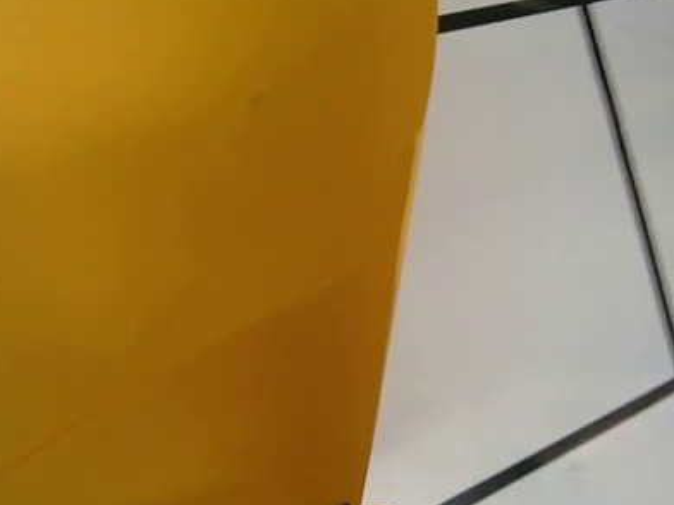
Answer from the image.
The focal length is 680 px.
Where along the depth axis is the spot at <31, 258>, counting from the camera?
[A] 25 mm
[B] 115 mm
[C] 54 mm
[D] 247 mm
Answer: [B] 115 mm
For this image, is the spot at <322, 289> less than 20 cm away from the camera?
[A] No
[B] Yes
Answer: [B] Yes
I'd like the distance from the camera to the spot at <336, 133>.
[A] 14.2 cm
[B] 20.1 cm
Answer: [A] 14.2 cm
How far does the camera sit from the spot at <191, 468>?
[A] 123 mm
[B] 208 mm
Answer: [A] 123 mm
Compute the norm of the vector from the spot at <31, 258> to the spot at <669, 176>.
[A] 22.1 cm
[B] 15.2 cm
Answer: [B] 15.2 cm
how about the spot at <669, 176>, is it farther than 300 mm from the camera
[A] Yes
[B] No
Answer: [B] No
